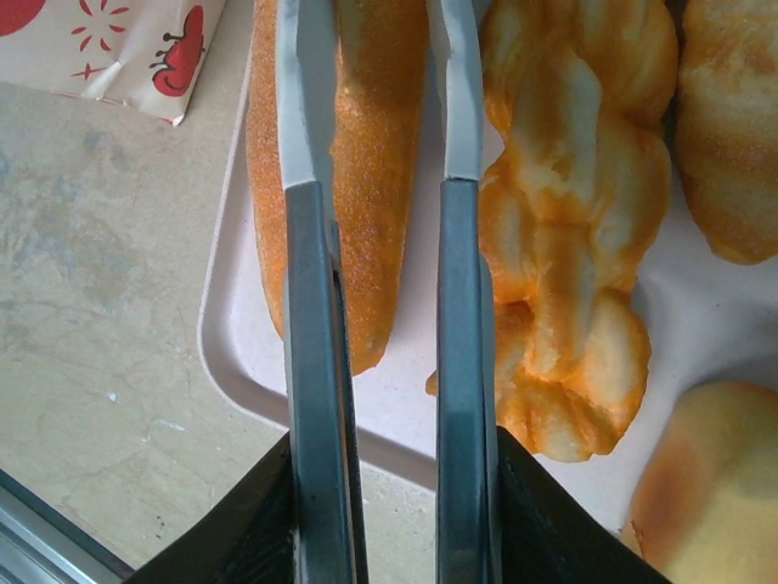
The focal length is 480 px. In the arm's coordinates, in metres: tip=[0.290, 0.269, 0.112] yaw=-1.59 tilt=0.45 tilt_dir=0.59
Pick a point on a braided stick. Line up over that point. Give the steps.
Braided stick: pixel (571, 243)
Where the gripper would land: (396, 451)
Error right in the image ≈ 0.038 m
Error up in the image ≈ 0.040 m
Image right, in the arm's axes = (cos(yaw), sin(yaw)) = (cos(-1.59), sin(-1.59)) = (-0.019, -1.000)
Image up, in the arm's axes = (-sin(yaw), cos(yaw)) = (1.000, -0.019)
Move = error right * image right + error up * image up = 0.038 * (-0.019, -1.000) + 0.040 * (1.000, -0.019) = (0.039, -0.039) m
Target = tip + move = (0.290, 0.269) + (0.039, -0.039) = (0.329, 0.230) m
Distance to move = sqrt(0.039^2 + (-0.039)^2) = 0.055 m
Lined up already (within 0.02 m)? 0.055 >= 0.02, so no
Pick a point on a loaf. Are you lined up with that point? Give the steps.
Loaf: pixel (378, 181)
Where the gripper would land: (396, 451)
Error right in the image ≈ -0.021 m
Error up in the image ≈ 0.060 m
Image right, in the arm's axes = (cos(yaw), sin(yaw)) = (cos(-1.59), sin(-1.59)) = (-0.019, -1.000)
Image up, in the arm's axes = (-sin(yaw), cos(yaw)) = (1.000, -0.019)
Move = error right * image right + error up * image up = -0.021 * (-0.019, -1.000) + 0.060 * (1.000, -0.019) = (0.060, 0.020) m
Target = tip + move = (0.290, 0.269) + (0.060, 0.020) = (0.350, 0.289) m
Distance to move = sqrt(0.060^2 + 0.020^2) = 0.063 m
Lined up (within 0.02 m)? 0.063 >= 0.02, so no
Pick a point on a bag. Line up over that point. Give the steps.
Bag: pixel (110, 49)
Where the gripper would land: (396, 451)
Error right in the image ≈ -0.109 m
Error up in the image ≈ 0.105 m
Image right, in the arm's axes = (cos(yaw), sin(yaw)) = (cos(-1.59), sin(-1.59)) = (-0.019, -1.000)
Image up, in the arm's axes = (-sin(yaw), cos(yaw)) = (1.000, -0.019)
Move = error right * image right + error up * image up = -0.109 * (-0.019, -1.000) + 0.105 * (1.000, -0.019) = (0.107, 0.107) m
Target = tip + move = (0.290, 0.269) + (0.107, 0.107) = (0.397, 0.376) m
Distance to move = sqrt(0.107^2 + 0.107^2) = 0.151 m
Lined up already (within 0.02 m)? 0.151 >= 0.02, so no
